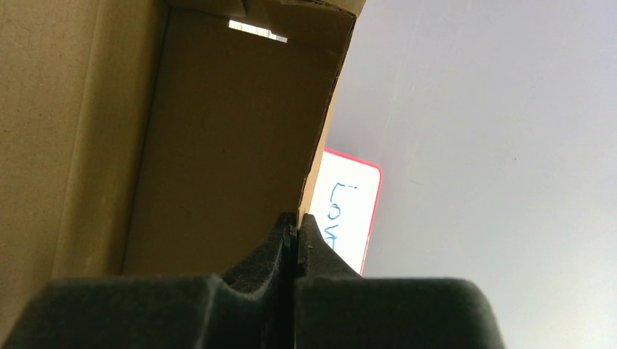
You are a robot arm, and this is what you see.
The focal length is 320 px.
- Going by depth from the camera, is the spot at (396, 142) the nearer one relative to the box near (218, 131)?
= no
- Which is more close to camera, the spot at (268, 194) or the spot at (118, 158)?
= spot at (118, 158)
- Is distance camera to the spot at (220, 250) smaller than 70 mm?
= no
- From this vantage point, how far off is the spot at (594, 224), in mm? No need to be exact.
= 633
